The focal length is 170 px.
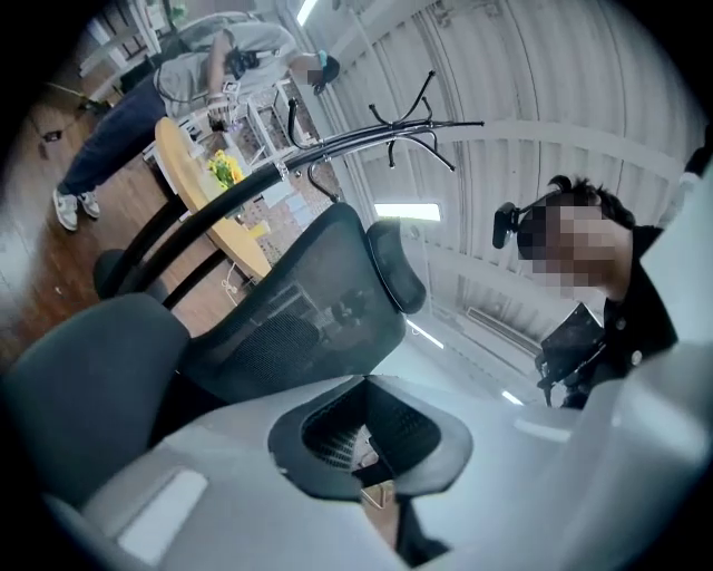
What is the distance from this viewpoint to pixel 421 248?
246.0 centimetres

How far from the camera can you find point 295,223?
2.318m

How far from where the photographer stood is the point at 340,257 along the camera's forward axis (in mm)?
396

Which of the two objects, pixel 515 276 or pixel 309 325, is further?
pixel 515 276

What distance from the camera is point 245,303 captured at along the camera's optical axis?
26.1 centimetres

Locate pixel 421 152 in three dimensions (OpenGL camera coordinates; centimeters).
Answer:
(69.0, 156.1, -155.7)

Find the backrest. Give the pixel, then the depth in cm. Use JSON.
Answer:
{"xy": [302, 313], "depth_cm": 34.7}

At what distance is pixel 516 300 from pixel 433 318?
5.667ft

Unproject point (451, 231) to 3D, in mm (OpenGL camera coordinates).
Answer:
(1190, 752, -2002)

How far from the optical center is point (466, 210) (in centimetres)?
165.9

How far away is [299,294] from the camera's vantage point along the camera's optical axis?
33.8cm

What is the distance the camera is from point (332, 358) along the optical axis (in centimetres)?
41.8

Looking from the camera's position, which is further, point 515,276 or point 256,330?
point 515,276

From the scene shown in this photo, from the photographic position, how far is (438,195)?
1812 millimetres

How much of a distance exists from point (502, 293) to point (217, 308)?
9.955 feet

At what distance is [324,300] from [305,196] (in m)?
2.440

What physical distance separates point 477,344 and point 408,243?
217.5 cm

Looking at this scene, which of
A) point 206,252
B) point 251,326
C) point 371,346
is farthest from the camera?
point 206,252
